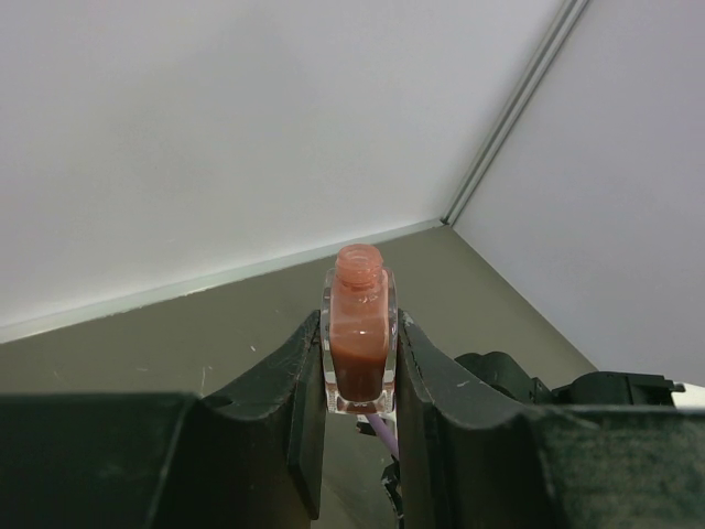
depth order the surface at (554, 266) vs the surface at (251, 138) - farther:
The surface at (554, 266)
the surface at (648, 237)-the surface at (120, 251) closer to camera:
The surface at (120, 251)
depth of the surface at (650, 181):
27.2 in
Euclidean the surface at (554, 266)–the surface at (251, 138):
24.6 in
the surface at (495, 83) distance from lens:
30.1 in
